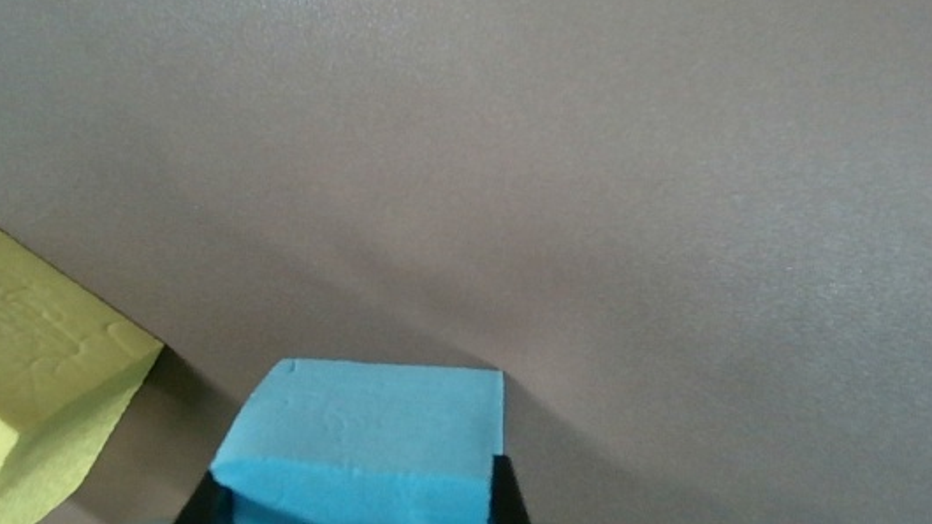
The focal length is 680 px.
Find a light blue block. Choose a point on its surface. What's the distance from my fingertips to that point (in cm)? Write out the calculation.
Where the fingertips would meet: at (363, 509), depth: about 16.4 cm
Light blue block: at (356, 465), depth: about 13.6 cm
Ahead = object depth - fingertip depth = 13.6 - 16.4 = -2.8 cm
Right of the fingertips: about 0.0 cm
Down from the fingertips: about -2.0 cm
Straight-line distance = sqrt(ahead^2 + right^2 + down^2) = sqrt((-2.8)^2 + 0.0^2 + (-2.0)^2) = 3.4 cm
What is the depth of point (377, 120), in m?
0.174
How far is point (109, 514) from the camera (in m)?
0.210
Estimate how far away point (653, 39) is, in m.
0.161
